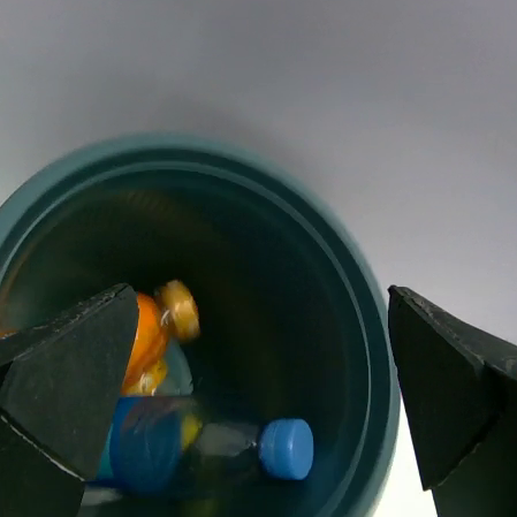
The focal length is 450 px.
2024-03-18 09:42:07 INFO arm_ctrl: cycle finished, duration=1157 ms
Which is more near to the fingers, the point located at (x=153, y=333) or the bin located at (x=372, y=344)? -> bin
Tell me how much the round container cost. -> Can't tell from the photo.
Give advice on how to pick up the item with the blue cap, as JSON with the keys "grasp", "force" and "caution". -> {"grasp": "close the jaws around the cap or the clear part next to it", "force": "gentle, so the plastic isn't crushed", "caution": "avoid hitting the container's wall and the items beside it"}
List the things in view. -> Gripper jaws, a dark green round container, a bottle with a blue cap, orange and yellow items, a pale grey surface.
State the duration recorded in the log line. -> 1157 ms
